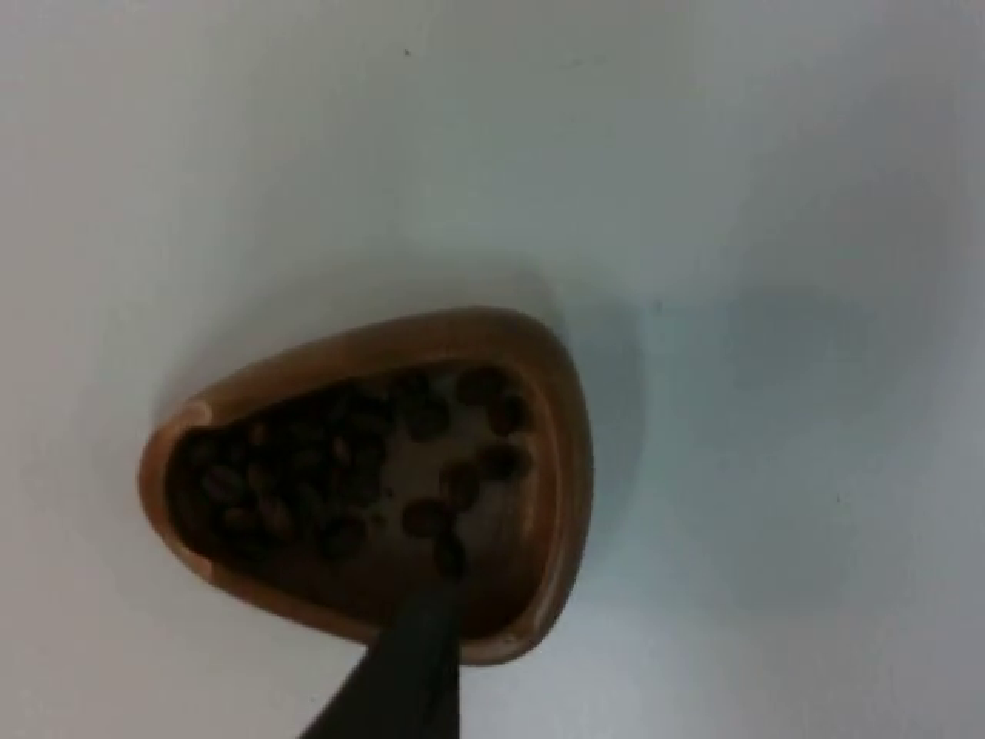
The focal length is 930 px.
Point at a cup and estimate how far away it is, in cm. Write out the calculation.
Pixel: (377, 478)
Opposite edges: (163, 423), (589, 507)
Size in pixels = sqrt((589 - 163)^2 + (507 - 423)^2) = 434 px
Real size ≈ 9.2 cm
Distance = focal length * real size / size in pixels = 930 * 9.2 / 434 = 19.7 cm
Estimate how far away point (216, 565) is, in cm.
20.0
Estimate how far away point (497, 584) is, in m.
0.209
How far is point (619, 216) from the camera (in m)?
0.210
